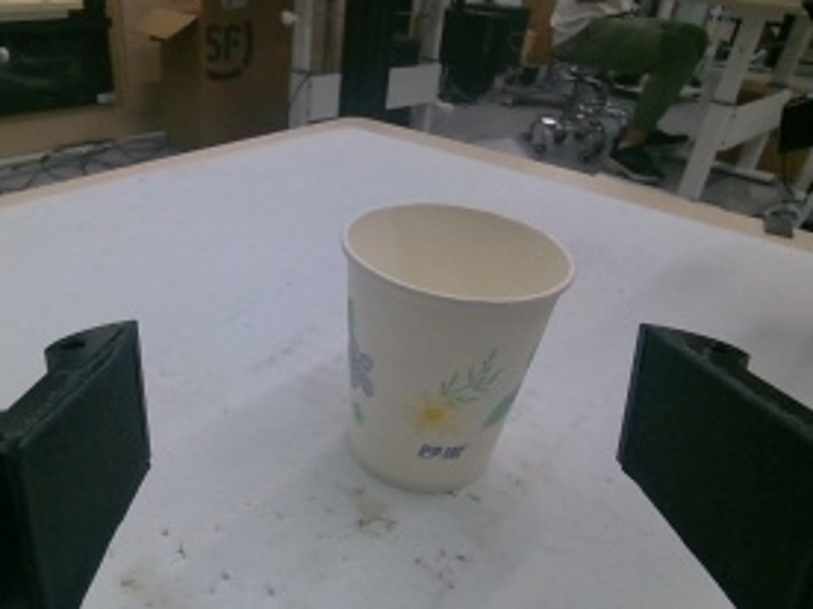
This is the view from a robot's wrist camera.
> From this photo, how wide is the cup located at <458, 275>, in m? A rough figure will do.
About 0.06 m, judging by the image.
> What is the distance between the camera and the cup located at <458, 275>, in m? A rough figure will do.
Somewhere near 0.23 m.
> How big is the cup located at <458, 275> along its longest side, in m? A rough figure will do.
Somewhere around 0.10 m.
